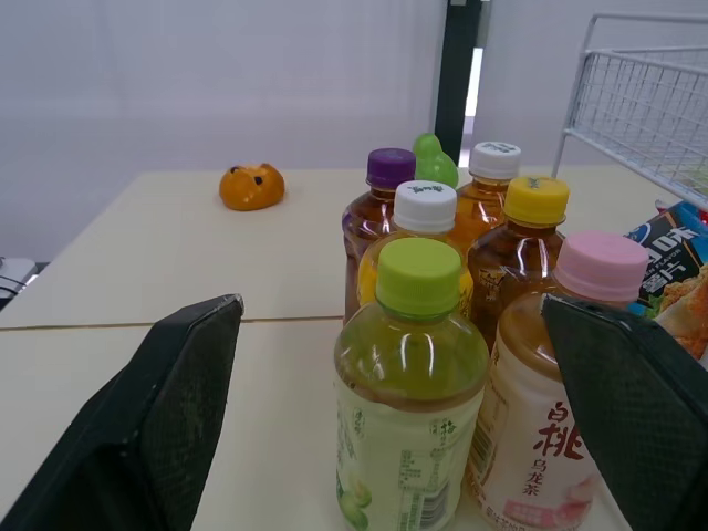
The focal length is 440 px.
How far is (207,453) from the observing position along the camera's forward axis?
7.7 centimetres

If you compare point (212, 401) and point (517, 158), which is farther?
point (517, 158)

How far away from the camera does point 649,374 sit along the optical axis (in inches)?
2.61

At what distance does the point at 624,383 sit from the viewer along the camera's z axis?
72 mm

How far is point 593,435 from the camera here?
8.1 cm

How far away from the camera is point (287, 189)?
61.7 centimetres

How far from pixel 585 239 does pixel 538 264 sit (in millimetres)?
54

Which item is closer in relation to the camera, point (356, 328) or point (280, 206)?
point (356, 328)

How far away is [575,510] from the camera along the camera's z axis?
8.16 inches

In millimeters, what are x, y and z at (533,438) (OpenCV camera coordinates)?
(76, 75, 185)

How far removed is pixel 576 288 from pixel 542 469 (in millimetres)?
87

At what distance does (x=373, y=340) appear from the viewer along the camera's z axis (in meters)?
0.16

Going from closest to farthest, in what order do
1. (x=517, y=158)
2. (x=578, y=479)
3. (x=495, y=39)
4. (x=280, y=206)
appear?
(x=578, y=479) → (x=517, y=158) → (x=280, y=206) → (x=495, y=39)

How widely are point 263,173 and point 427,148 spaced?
8.35 inches

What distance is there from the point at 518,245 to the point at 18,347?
36.9cm

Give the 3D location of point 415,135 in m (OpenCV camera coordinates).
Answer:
(0.113, -0.245, 0.831)

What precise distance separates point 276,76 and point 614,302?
0.72 metres

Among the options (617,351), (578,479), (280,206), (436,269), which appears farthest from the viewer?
(280,206)

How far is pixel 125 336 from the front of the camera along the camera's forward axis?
34.5 cm

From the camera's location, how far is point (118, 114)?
0.74 metres

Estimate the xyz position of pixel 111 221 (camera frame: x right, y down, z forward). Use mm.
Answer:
(-297, -51, 525)

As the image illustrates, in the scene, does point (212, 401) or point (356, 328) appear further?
point (356, 328)

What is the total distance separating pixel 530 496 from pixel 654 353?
169 mm
